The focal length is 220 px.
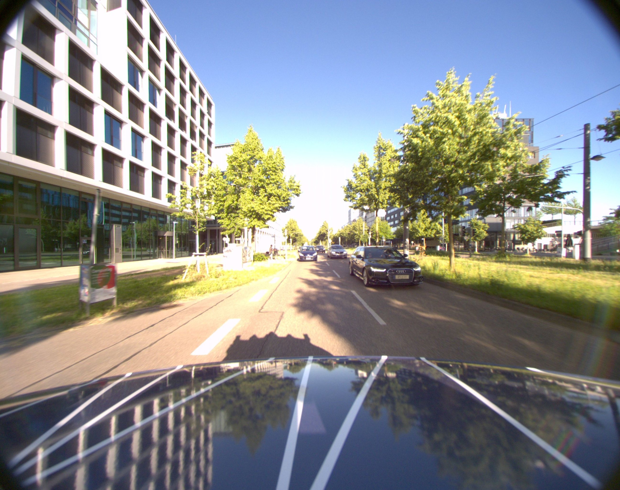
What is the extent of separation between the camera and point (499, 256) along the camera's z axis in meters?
19.1

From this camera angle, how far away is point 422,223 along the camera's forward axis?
5389 centimetres

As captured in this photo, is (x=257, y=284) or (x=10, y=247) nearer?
(x=257, y=284)

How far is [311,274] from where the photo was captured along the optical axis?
39.6ft

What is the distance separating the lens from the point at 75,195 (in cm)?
1973

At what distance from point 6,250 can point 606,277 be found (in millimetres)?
32270

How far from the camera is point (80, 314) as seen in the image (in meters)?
5.25

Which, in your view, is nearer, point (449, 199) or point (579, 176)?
point (449, 199)

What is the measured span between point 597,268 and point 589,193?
510 centimetres

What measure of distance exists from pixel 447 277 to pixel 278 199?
1395cm

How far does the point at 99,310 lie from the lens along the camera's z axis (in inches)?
230

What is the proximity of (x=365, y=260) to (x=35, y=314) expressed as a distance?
33.5 ft

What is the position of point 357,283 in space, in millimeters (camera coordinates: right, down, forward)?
(1935, 1505, 9122)

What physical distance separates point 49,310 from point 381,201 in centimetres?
1773

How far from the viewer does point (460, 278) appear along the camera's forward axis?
765 centimetres

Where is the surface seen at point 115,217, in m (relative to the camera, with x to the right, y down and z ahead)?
(-19.52, -2.97, 21.77)

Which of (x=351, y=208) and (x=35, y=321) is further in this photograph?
(x=351, y=208)

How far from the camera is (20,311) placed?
19.6 feet

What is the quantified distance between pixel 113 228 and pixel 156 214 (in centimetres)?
744

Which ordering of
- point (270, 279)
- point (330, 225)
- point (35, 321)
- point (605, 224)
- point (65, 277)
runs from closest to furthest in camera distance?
point (35, 321), point (270, 279), point (65, 277), point (605, 224), point (330, 225)

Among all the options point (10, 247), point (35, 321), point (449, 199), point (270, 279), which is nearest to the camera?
point (35, 321)

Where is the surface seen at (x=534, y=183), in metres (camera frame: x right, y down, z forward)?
(16.60, -4.78, 16.21)

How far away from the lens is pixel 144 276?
13209 mm
